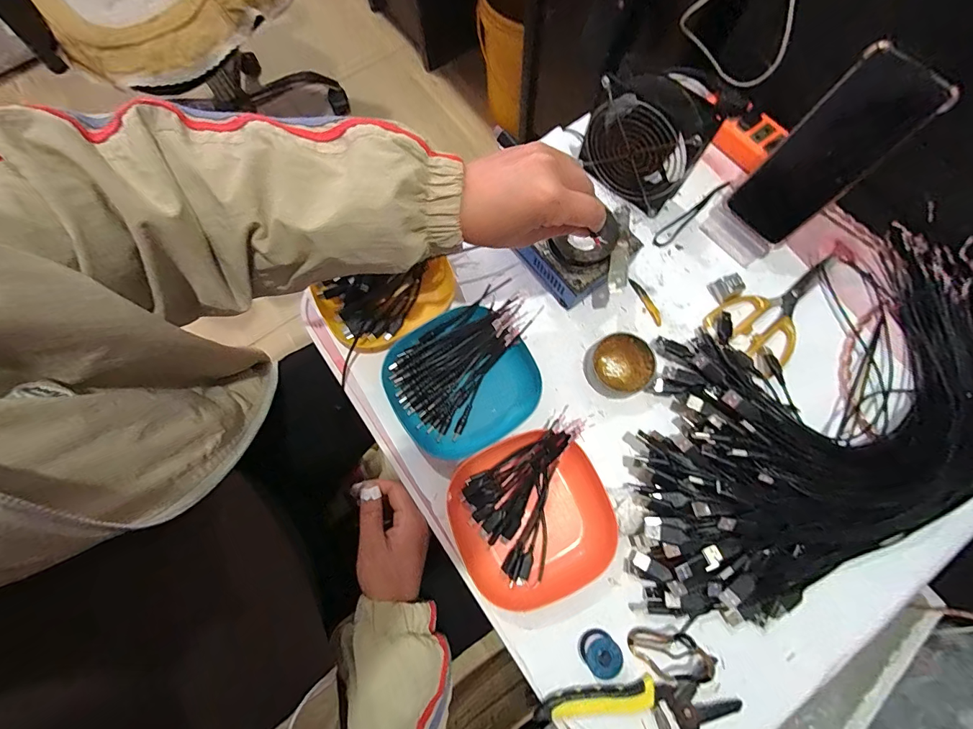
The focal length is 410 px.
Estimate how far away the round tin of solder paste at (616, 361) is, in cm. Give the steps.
Edge pixels: (584, 364), (656, 364)
Real size across the line of sight ≈ 7.5 cm
Size in the image = 656 − 584 = 72 px
Depth = focal length × real size / size in the image = 410 × 7.5 / 72 = 42.7 cm
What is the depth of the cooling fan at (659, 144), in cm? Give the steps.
Edge pixels: (691, 77), (614, 195)
Real size across the line of sight ≈ 15.3 cm
Size in the image = √((691 − 614)² + (195 − 77)²) = 141 px
Depth = focal length × real size / size in the image = 410 × 15.3 / 141 = 44.5 cm
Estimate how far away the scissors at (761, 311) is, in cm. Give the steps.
Edge pixels: (830, 254), (782, 366)
Real size across the line of sight ≈ 13.3 cm
Size in the image = √((830 − 782)² + (366 − 254)²) = 122 px
Depth = focal length × real size / size in the image = 410 × 13.3 / 122 = 44.7 cm
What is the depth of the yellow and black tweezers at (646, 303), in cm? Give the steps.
Edge pixels: (630, 279), (660, 326)
Real size across the line of sight ≈ 6.3 cm
Size in the image = √((660 − 630)² + (326 − 279)²) = 56 px
Depth = focal length × real size / size in the image = 410 × 6.3 / 56 = 46.1 cm
